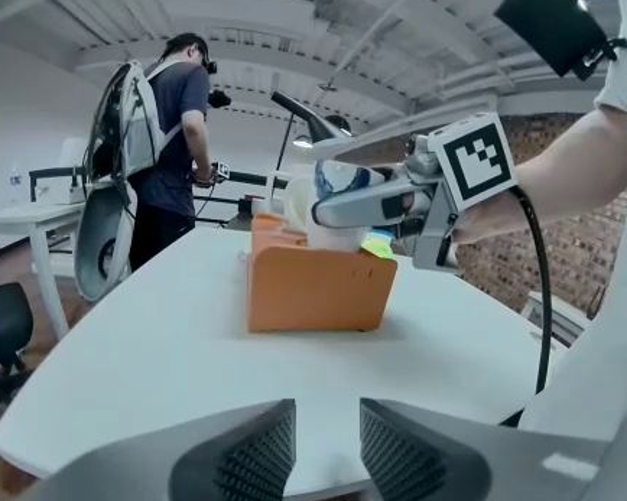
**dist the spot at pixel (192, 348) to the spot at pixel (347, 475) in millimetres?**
Best guess: 151mm.

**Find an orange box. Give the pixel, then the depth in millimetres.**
(317, 292), 201mm

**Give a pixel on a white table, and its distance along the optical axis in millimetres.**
(153, 360), 137mm

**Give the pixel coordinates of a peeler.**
I can't find the peeler in this picture.

